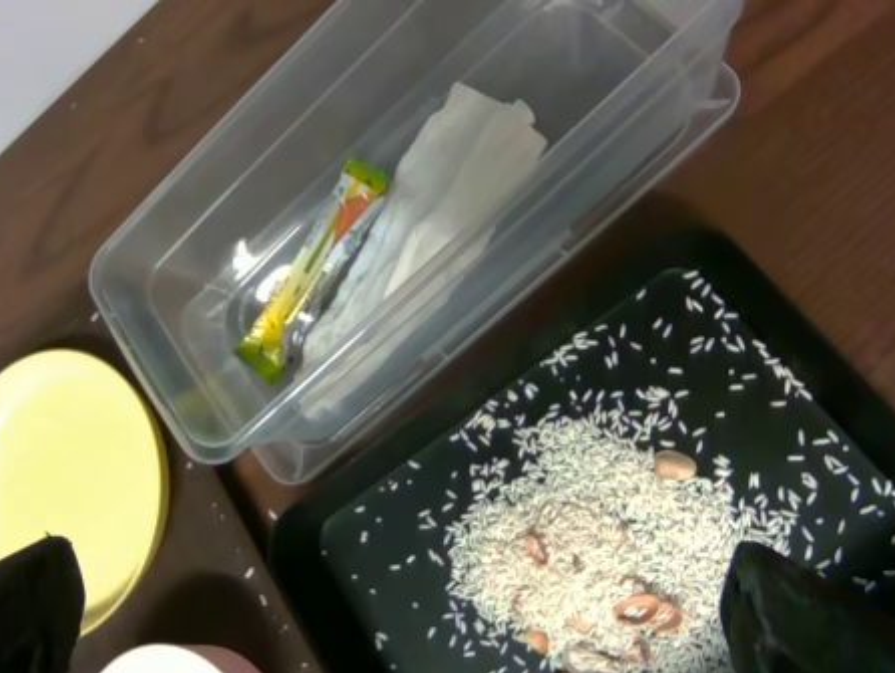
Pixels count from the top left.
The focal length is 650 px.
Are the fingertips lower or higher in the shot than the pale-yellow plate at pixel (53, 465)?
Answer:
In the shot, the fingertips appear lower than the pale-yellow plate at pixel (53, 465).
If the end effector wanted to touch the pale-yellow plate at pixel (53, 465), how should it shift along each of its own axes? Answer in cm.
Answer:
Move the gripper 23.1 centimeters to the left, 17.5 centimeters down and 29.4 centimeters forward.
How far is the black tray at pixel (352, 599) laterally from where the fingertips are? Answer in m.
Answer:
It comes to 0.024 meters to the left.
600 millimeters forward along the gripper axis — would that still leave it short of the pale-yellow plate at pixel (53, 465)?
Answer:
No
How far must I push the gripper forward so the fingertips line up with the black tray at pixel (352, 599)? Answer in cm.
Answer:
19.7 centimeters forward.
